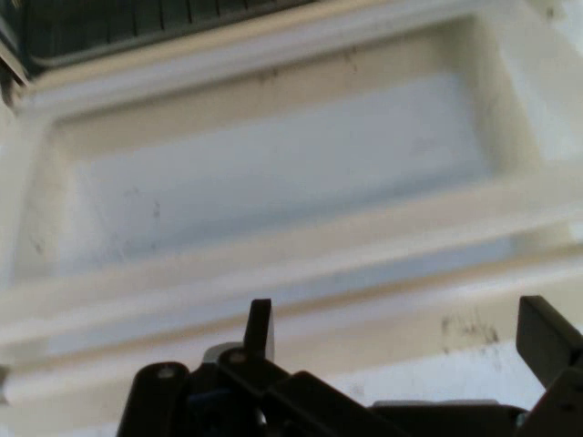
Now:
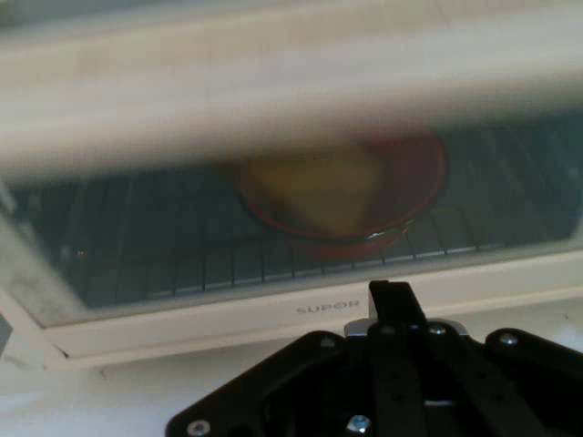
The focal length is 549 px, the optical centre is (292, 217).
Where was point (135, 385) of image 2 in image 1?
[85, 116]
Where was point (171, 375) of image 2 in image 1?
[116, 105]
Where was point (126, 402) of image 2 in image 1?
[80, 130]
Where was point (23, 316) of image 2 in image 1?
out of view
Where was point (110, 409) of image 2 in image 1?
[67, 136]
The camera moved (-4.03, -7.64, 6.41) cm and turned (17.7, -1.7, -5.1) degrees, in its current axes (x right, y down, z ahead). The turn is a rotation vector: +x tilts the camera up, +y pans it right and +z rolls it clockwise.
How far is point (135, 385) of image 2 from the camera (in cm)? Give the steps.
Match in image 1: (85, 116)
Lens distortion: small
Corrected for the turn = (85, 116) rotated by (-17.7, 1.7, 5.1) degrees = (108, 270)
Disparity in y = 270 - 385 = -115 px
Pixels from centre = 270 - 217 = 53 px
Depth = (focal length × move down - pixels from centre × move ahead) / disparity = (549 × (-7.64) - 53 × 6.41) / (-115) = (-4194.36 - 339.73) / (-115) = -4534.09 / (-115) = 39.4 cm
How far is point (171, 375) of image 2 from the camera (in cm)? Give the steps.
Match in image 1: (116, 105)
Lens distortion: small
Corrected for the turn = (116, 105) rotated by (-17.7, 1.7, 5.1) degrees = (140, 262)
Disparity in y = 262 - 375 = -113 px
Pixels from centre = 262 - 217 = 45 px
Depth = (focal length × move down - pixels from centre × move ahead) / disparity = (549 × (-7.64) - 45 × 6.41) / (-113) = (-4194.36 - 288.45) / (-113) = -4482.81 / (-113) = 39.7 cm
